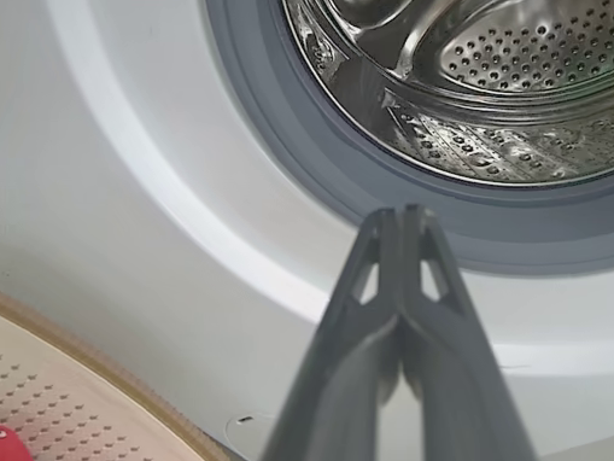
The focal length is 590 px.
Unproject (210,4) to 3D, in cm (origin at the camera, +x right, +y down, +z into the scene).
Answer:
(-5.2, -12.3, 32.9)

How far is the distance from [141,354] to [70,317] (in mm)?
63

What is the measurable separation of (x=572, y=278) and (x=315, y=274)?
18.0 centimetres

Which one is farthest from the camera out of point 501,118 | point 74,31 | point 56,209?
point 501,118

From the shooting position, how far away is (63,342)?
424mm

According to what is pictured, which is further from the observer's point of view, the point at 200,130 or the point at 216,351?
the point at 216,351

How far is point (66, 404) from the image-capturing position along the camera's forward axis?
17.90 inches

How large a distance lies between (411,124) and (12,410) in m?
0.49

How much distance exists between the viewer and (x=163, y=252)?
0.44 meters

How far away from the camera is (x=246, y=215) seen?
1.389ft

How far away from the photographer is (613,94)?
2.176 feet

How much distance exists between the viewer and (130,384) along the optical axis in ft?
1.43

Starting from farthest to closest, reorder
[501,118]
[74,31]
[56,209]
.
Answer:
[501,118] > [56,209] > [74,31]

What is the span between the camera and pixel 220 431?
1.923 ft

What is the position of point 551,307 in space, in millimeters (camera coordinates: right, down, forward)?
(168, 54, 397)

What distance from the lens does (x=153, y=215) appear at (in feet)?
1.38

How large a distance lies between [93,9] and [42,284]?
9.59 inches

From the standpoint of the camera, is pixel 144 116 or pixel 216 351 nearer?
pixel 144 116

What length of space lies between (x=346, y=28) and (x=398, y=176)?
1.194ft

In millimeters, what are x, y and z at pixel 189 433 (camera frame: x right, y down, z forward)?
(-80, 141, 445)

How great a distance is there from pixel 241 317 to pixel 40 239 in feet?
0.51

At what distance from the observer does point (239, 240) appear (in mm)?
435
